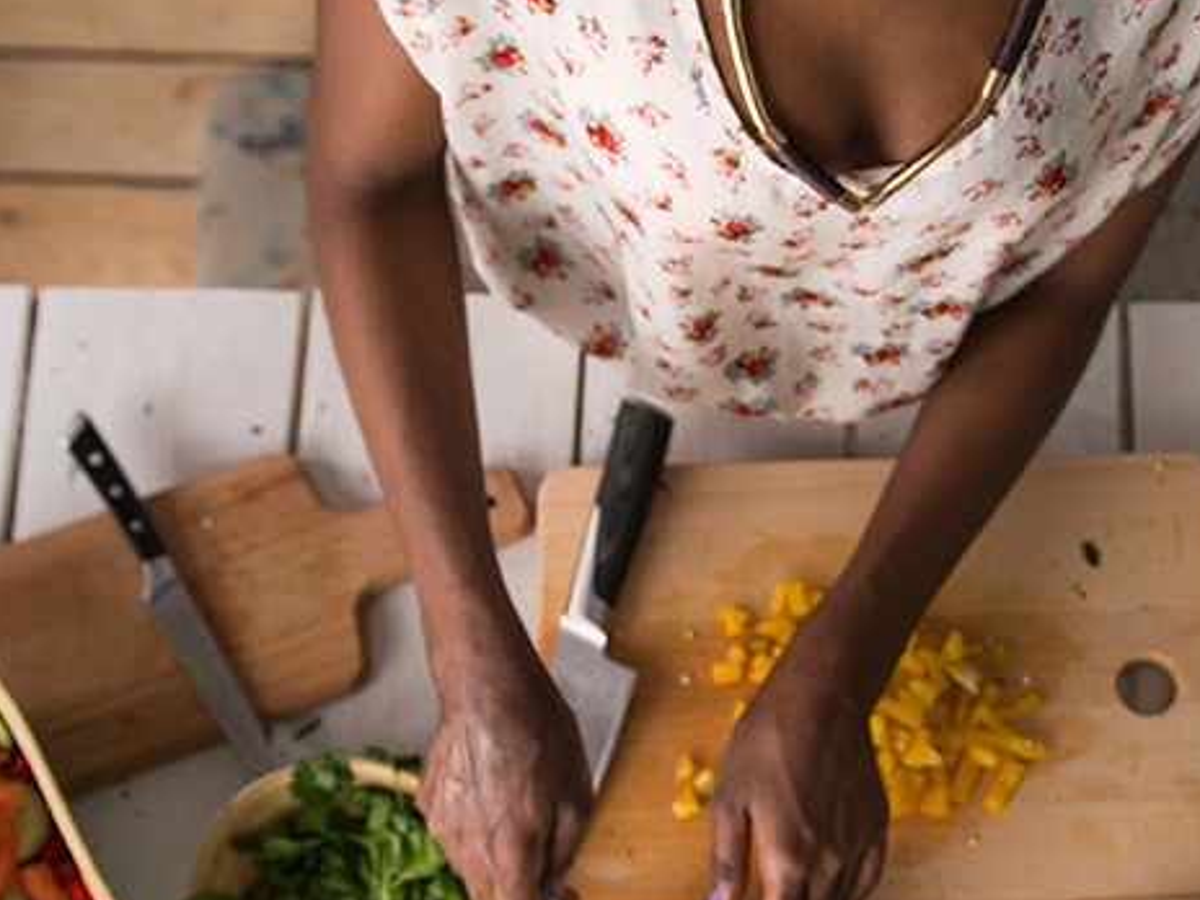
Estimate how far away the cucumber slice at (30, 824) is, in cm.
131.7
